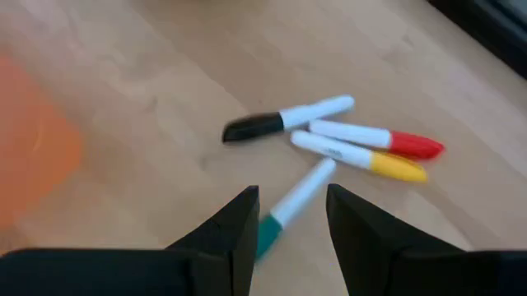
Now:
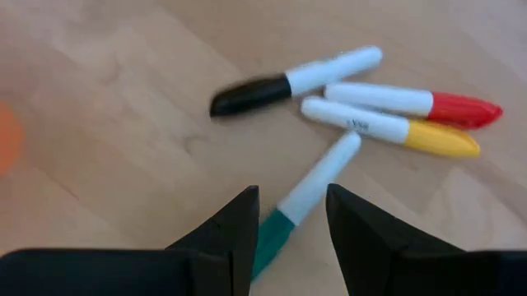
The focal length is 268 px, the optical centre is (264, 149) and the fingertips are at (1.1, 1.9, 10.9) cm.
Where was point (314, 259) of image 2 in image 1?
[301, 260]
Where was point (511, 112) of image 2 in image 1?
[453, 148]
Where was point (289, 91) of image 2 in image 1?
[282, 125]
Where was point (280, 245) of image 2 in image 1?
[268, 246]
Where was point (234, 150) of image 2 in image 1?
[238, 167]
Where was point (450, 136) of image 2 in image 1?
[405, 165]
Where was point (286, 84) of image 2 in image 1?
[279, 120]
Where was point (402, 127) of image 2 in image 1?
[367, 156]
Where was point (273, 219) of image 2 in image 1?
[266, 223]
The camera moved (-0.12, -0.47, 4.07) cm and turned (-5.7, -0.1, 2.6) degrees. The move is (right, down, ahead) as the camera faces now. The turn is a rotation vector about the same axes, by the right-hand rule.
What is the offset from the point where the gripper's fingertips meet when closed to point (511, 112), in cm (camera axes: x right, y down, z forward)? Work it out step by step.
Match in image 1: (453, 148)
Lens distortion: small
Without the rotation = (453, 148) rotated by (5.7, 0.1, -2.6) degrees = (454, 113)
Parallax in x = 454 - 511 = -57 px
Pixels from centre = 454 - 264 = 190 px
Depth = (focal length * move right - pixels from centre * move ahead) / parallax = (268 * (-0.12) - 190 * 4.07) / (-57) = (-32.16 - 773.3) / (-57) = -805.46 / (-57) = 14.1 cm
Right of the camera: about 13.2 cm
Down from the camera: about -2.0 cm
From the fingertips = (right, down, depth) - fingertips = (13.2, -2.0, 14.1) - (1.1, 1.9, 10.9) = (12.1, -3.9, 3.2) cm
Between the fingers? no
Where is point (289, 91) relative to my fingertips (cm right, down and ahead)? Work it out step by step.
Match in image 1: (282, 125)
Lens distortion: small
Without the rotation = (282, 125) rotated by (5.7, 0.1, -2.6) degrees = (281, 97)
Parallax in x = 281 - 289 = -8 px, too small to triangulate
Depth by eye: about 12.3 cm
Right of the camera = (x - centre x) * depth / focal length = (289 - 264) * 12.3 / 268 = 1.1 cm
Down from the camera = (y - centre y) * depth / focal length = (91 - 149) * 12.3 / 268 = -2.7 cm
From the fingertips = (right, down, depth) - fingertips = (1.1, -2.7, 12.3) - (1.1, 1.9, 10.9) = (0.0, -4.6, 1.4) cm
Between the fingers? no
